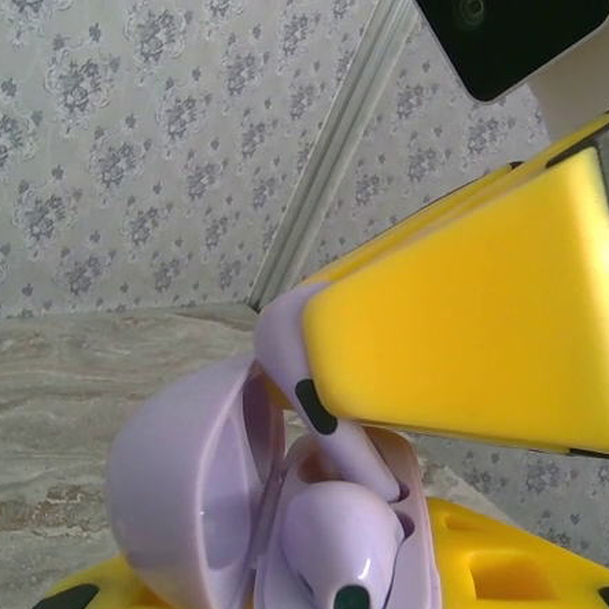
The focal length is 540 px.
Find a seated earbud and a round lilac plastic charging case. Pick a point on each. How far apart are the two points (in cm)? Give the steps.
Seated earbud: pixel (340, 532), depth ≈ 5.8 cm
Round lilac plastic charging case: pixel (200, 479), depth ≈ 5.5 cm
Offset across the image ≈ 1.6 cm
Depth offset = 5.8 - 5.5 = 0.3 cm
Total distance = √(offset across the image² + depth offset²) = √(1.6² + 0.3²) = 1.6 cm
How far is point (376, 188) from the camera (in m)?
0.758
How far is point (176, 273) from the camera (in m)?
0.703
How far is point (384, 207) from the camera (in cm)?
75.4
